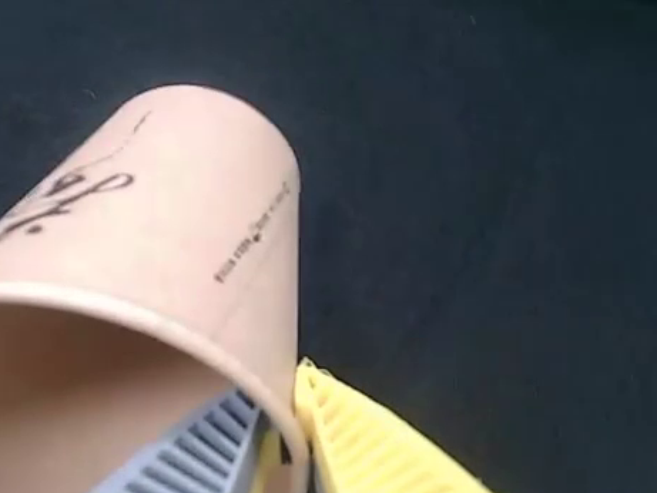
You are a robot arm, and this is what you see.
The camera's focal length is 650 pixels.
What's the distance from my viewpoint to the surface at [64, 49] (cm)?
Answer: 20.5 cm.
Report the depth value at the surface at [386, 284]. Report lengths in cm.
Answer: 20.1 cm.
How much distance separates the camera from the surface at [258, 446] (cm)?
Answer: 10.8 cm.
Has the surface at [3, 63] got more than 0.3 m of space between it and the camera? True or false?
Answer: False.
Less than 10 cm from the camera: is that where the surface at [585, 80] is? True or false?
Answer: False.
